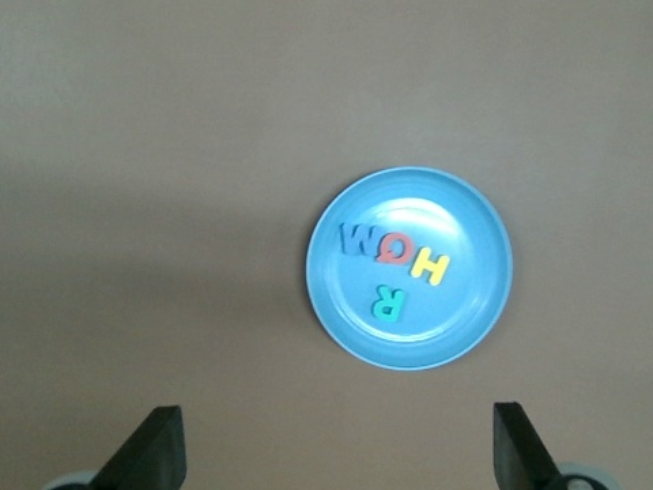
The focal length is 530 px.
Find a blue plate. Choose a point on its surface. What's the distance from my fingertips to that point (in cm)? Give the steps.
Where the fingertips would meet: at (339, 410), depth ≈ 16.4 cm
Blue plate: at (408, 270), depth ≈ 51.9 cm
Ahead = object depth − fingertip depth = 51.9 − 16.4 = 35.5 cm
Right of the fingertips ≈ 4.5 cm
Down from the fingertips ≈ -0.9 cm
Total distance = √(ahead² + right² + down²) = √(35.5² + 4.5² + (-0.9)²) = 35.8 cm
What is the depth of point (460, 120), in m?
0.517
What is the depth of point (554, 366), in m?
0.539
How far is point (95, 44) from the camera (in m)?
0.490
